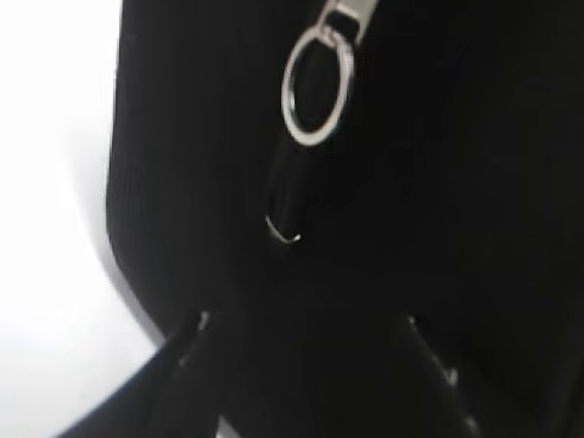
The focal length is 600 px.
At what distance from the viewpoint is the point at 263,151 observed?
13.5cm

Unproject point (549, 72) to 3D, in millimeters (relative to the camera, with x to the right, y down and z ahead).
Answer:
(38, -22, 87)

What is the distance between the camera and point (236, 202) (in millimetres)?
144

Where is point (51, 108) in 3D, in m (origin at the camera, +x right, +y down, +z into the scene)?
(-0.114, -0.053, 0.285)

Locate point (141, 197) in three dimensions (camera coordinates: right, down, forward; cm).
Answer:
(-4.3, -0.6, 17.3)

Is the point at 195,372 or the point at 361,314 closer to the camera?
the point at 195,372

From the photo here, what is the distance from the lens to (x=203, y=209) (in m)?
0.154

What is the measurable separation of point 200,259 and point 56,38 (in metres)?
0.240

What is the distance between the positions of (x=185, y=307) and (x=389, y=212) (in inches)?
2.95

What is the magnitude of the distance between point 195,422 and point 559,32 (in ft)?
0.264

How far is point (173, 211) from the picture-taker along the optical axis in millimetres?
164

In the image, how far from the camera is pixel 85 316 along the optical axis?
0.194 metres

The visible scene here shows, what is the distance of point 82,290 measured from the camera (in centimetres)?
20.1

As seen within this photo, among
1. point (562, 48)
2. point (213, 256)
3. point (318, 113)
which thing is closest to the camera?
point (562, 48)

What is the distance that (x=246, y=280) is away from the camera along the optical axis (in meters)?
0.147

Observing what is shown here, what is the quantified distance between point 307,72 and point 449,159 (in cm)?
3.3

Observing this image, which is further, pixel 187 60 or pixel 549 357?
pixel 187 60

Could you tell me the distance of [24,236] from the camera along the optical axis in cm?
21.7

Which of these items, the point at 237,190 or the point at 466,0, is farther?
the point at 237,190

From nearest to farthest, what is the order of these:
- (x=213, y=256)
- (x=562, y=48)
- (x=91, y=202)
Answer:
(x=562, y=48) < (x=213, y=256) < (x=91, y=202)

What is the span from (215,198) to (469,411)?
0.085m

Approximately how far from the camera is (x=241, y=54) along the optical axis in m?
0.135
